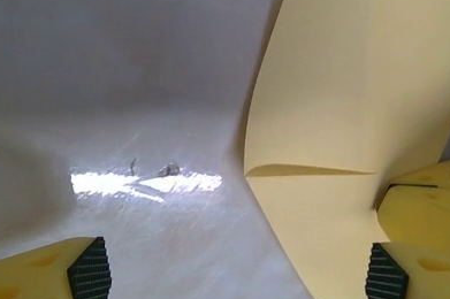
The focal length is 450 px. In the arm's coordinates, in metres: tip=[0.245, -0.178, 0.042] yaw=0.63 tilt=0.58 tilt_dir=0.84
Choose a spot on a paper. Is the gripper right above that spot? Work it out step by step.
Paper: pixel (393, 47)
Going straight down, the gripper lands at: (176, 196)
Offset right in the image ≈ 0.075 m
Offset up in the image ≈ 0.030 m
Image right, in the arm's axes = (cos(yaw), sin(yaw)) = (cos(0.63), sin(0.63)) = (0.808, 0.589)
Image up, in the arm's axes = (-sin(yaw), cos(yaw)) = (-0.589, 0.808)
Move = offset right × image right + offset up × image up = 0.075 × (0.808, 0.589) + 0.030 × (-0.589, 0.808) = (0.043, 0.068) m
New position = tip + move = (0.245, -0.178) + (0.043, 0.068) = (0.288, -0.110) m
Distance to move = √(0.043² + 0.068²) = 0.080 m
Lined up (within 0.02 m)? 0.080 ≥ 0.02, so no
